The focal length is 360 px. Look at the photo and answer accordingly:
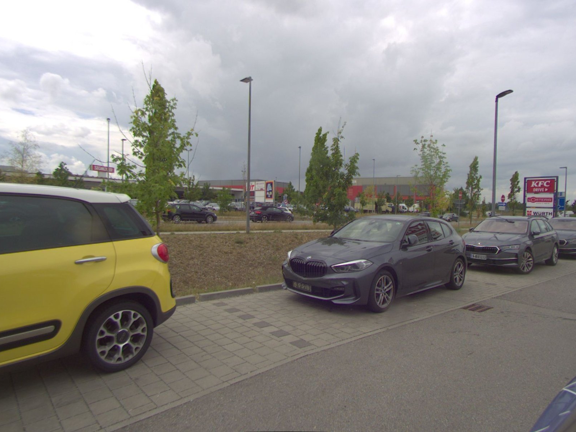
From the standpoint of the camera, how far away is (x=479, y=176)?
36.7 meters

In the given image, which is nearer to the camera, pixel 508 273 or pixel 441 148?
pixel 508 273

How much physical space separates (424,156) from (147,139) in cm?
1348

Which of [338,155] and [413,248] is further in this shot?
[338,155]

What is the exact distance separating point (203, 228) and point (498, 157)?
13871 millimetres

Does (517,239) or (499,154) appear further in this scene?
(499,154)

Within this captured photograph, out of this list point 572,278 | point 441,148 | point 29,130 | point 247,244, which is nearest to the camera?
point 572,278

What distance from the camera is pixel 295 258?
19.1 ft

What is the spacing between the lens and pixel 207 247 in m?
14.2

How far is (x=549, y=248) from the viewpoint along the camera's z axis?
1023cm

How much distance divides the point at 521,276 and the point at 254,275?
848 centimetres

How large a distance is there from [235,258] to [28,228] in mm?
11499

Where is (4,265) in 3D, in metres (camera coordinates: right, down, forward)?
(-2.09, 0.35, 2.63)

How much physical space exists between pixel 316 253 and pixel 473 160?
36954mm

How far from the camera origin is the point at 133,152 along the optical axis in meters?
9.29

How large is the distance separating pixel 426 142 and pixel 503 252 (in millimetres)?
10637

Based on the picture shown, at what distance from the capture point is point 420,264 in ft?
19.8

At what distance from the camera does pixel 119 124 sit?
9082mm

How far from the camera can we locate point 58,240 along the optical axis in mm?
2948

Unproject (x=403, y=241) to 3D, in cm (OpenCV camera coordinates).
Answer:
(188, 40, 582)

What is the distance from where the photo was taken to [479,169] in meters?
36.5

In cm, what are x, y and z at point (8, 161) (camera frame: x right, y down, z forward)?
(-2409, -452, 3065)

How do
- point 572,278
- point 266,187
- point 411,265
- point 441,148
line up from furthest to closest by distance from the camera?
point 266,187 → point 441,148 → point 572,278 → point 411,265
